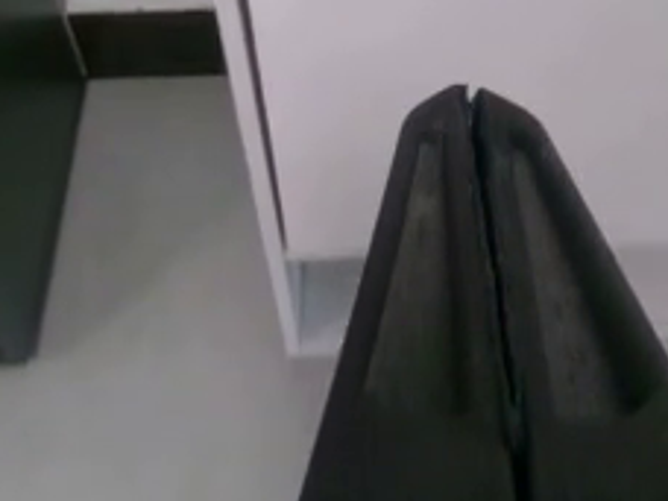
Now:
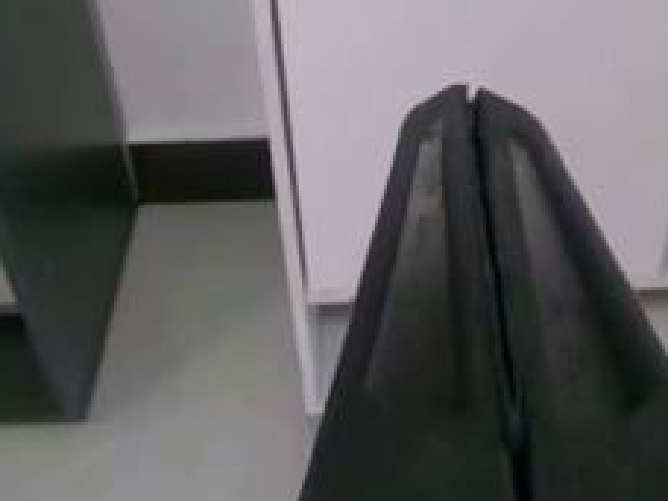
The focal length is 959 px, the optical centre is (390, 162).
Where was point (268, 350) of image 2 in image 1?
[243, 269]
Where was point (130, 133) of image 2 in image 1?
[69, 2]
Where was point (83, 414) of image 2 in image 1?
[31, 351]
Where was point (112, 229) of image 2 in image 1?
[59, 112]
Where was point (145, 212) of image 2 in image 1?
[97, 90]
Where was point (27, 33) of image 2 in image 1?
out of view
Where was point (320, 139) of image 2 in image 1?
[301, 90]
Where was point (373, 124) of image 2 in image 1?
[371, 75]
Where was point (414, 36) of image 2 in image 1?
out of view
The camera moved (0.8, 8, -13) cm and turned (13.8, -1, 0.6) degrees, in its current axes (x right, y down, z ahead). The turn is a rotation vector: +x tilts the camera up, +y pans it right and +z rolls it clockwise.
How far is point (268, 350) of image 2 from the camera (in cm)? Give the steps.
Same point in image 1: (243, 269)
Lens distortion: small
With the camera's turn undone = (243, 269) rotated by (-13.8, 1, -0.6) degrees = (254, 515)
Parallax in y = 515 - 350 = 165 px
Pixels from centre = 515 - 162 = 353 px
Depth = (focal length × move down - pixels from centre × move ahead) / parallax = (959 × 8 - 353 × (-13)) / 165 = (7672 - (-4589)) / 165 = 12261 / 165 = 74.3 cm
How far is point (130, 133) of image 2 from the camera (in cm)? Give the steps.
Same point in image 1: (69, 2)
Lens distortion: small
With the camera's turn undone = (69, 2) rotated by (-13.8, 1, -0.6) degrees = (90, 238)
Parallax in y = 238 - 133 = 105 px
Pixels from centre = 238 - 162 = 76 px
Depth = (focal length × move down - pixels from centre × move ahead) / parallax = (959 × 8 - 76 × (-13)) / 105 = (7672 - (-988)) / 105 = 8660 / 105 = 82.5 cm
